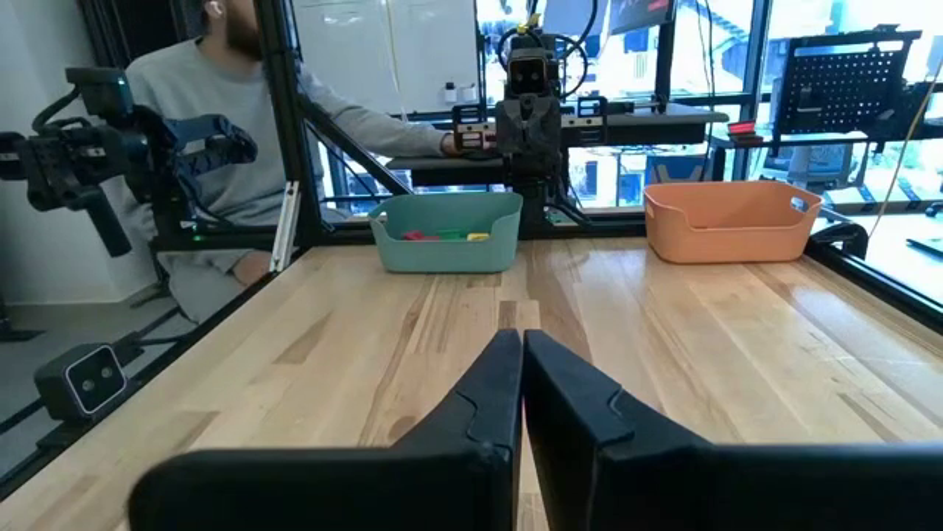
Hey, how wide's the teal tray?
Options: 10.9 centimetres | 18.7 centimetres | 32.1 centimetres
18.7 centimetres
